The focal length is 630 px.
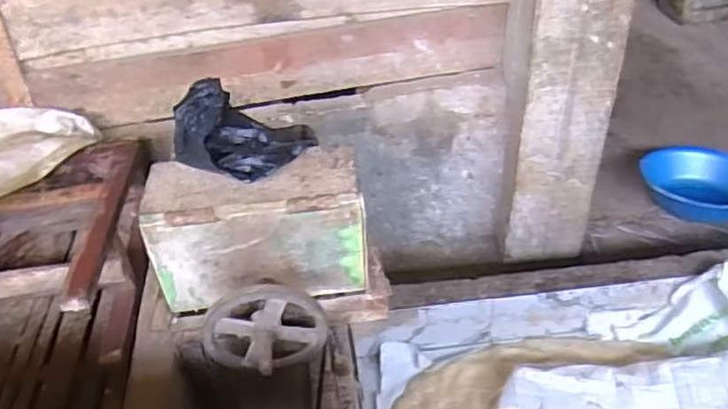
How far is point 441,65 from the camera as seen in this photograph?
1806 mm

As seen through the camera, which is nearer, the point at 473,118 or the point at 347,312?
the point at 347,312

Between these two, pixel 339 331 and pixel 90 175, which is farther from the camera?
pixel 90 175

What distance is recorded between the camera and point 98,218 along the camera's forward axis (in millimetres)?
1291

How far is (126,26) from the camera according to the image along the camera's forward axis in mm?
1592

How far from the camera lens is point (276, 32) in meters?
1.65

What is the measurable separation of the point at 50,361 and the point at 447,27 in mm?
1284

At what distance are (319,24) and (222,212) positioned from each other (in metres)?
0.86

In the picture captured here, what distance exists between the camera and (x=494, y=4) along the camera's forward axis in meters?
1.72

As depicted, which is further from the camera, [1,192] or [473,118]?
[473,118]

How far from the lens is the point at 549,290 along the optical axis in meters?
1.73

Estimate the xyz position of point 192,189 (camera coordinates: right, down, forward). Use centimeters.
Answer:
(-27.5, -2.4, 101.1)

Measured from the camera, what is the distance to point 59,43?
1582mm

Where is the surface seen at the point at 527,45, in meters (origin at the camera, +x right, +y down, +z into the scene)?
(0.403, -0.392, 1.565)

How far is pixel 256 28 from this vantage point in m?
1.64

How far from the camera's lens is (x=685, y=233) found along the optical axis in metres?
2.19

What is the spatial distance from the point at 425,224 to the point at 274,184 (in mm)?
1128

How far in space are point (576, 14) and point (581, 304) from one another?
767mm

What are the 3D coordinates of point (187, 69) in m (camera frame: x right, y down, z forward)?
(-0.472, -0.360, 1.675)

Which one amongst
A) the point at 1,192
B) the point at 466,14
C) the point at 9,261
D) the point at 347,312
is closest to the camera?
the point at 347,312

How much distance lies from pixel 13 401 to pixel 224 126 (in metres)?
0.72

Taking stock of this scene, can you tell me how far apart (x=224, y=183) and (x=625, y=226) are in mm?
1575

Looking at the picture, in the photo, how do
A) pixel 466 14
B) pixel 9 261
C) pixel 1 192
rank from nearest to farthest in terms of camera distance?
pixel 1 192 < pixel 9 261 < pixel 466 14
